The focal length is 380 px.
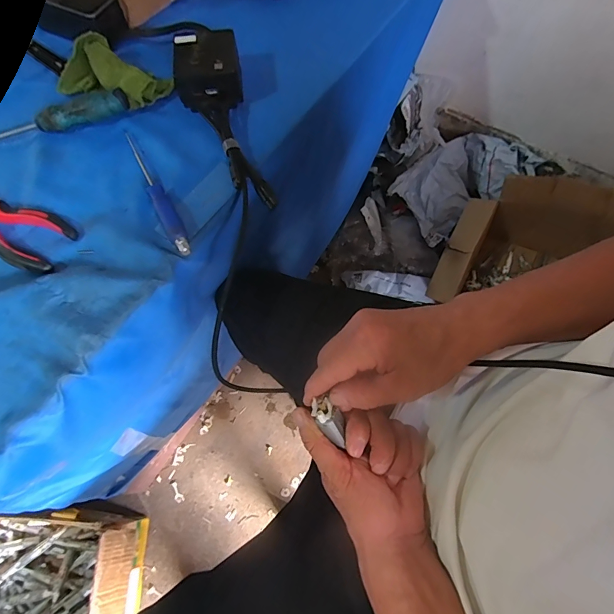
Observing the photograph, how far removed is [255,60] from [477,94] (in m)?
0.582

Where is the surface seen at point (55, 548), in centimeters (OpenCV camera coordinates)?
(-54.2, 52.1, 82.0)

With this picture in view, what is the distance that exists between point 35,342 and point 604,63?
3.255ft

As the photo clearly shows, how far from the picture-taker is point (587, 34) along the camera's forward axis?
0.674 meters

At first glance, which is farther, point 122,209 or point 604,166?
point 604,166

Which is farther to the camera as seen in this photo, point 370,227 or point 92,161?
point 370,227

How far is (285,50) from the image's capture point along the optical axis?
0.518 metres

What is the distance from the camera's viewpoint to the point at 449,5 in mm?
730

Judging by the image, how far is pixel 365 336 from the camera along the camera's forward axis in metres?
0.256

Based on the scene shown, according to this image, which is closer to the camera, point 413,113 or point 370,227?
point 413,113

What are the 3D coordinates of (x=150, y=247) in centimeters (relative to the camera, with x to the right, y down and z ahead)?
(-16.0, -6.1, 39.0)

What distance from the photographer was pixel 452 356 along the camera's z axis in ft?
0.861

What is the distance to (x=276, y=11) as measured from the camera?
54.5cm

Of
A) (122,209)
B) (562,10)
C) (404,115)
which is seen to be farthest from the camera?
(404,115)

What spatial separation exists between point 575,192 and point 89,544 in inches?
48.18

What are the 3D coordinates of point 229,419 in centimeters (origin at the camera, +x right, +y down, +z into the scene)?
(-19.4, 28.1, 94.7)

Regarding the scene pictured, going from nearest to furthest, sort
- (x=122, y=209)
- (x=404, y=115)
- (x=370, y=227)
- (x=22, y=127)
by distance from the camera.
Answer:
(x=122, y=209), (x=22, y=127), (x=404, y=115), (x=370, y=227)

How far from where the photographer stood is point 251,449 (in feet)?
3.022

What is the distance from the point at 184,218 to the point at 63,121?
0.657 ft

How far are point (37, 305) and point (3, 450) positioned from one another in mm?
127

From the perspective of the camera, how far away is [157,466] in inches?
34.43

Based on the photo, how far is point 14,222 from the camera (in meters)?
0.409

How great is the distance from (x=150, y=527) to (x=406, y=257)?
2.927ft
